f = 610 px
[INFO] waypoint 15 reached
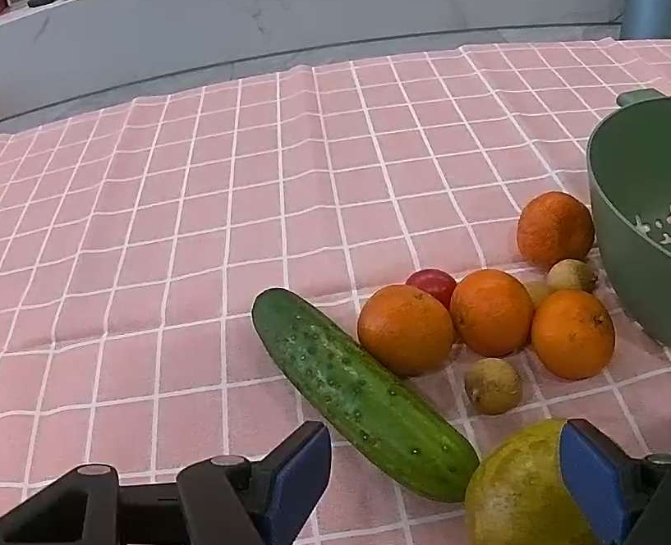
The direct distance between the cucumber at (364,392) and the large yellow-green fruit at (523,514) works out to 9.2 centimeters.
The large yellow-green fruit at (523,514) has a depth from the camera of 18.7 centimeters.
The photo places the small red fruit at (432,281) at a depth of 32.2 centimeters.
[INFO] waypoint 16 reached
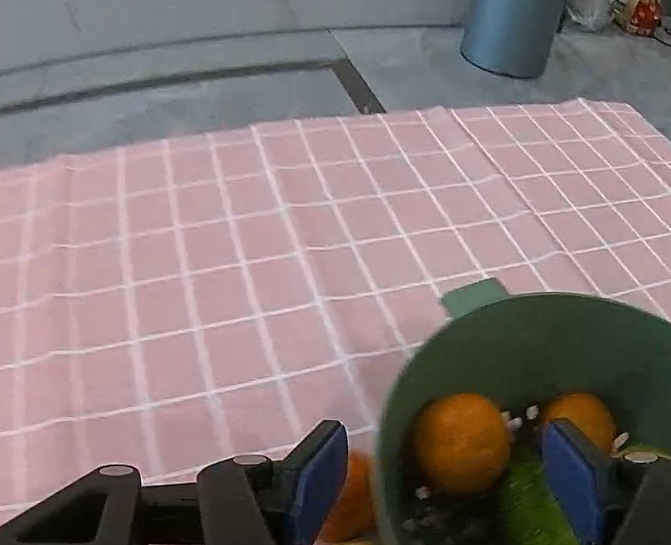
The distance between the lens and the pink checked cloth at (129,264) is 39.6 centimeters.
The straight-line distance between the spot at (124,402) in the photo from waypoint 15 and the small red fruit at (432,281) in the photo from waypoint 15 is 18.1 centimeters.
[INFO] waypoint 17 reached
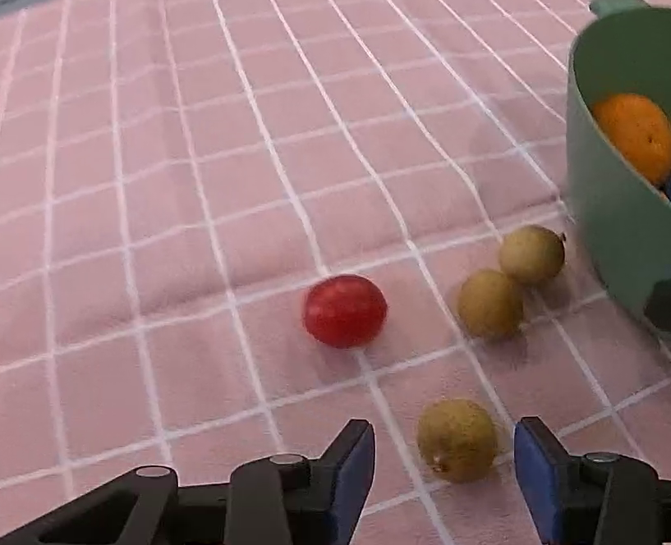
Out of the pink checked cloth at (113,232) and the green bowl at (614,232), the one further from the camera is the pink checked cloth.
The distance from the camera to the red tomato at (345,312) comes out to 21.4 centimeters.
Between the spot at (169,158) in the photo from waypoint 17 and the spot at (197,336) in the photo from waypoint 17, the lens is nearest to the spot at (197,336) in the photo from waypoint 17.
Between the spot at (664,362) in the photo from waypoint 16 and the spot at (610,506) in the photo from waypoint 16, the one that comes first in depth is the spot at (610,506) in the photo from waypoint 16.
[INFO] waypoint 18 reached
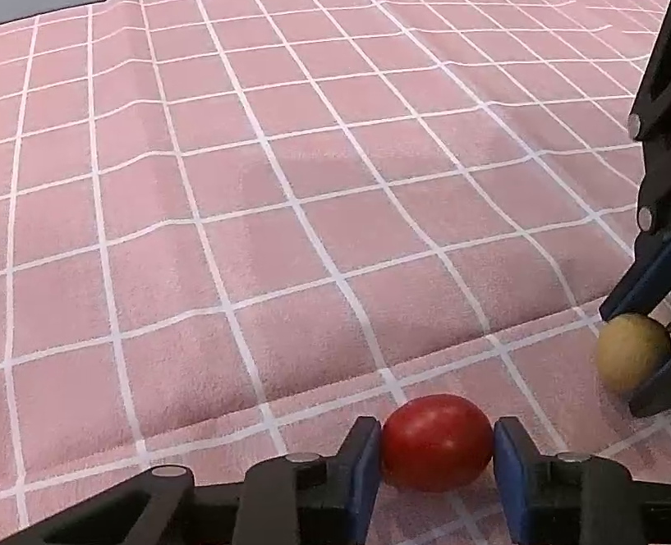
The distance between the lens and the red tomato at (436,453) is 14.0 centimeters.
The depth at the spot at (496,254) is 22.5 centimeters.
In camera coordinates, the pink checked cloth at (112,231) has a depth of 22.4 centimeters.
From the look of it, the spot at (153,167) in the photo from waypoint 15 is 50.2 centimeters from the camera.
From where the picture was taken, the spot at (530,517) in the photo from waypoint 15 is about 18.6 centimeters away.
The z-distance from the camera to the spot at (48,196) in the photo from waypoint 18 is 23.7 centimeters.
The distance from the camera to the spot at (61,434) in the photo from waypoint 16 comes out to 30.2 centimeters.
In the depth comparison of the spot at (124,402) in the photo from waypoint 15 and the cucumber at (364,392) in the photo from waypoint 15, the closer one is the cucumber at (364,392) in the photo from waypoint 15.
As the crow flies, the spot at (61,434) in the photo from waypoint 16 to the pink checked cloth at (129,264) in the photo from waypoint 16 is 13.1 centimeters.
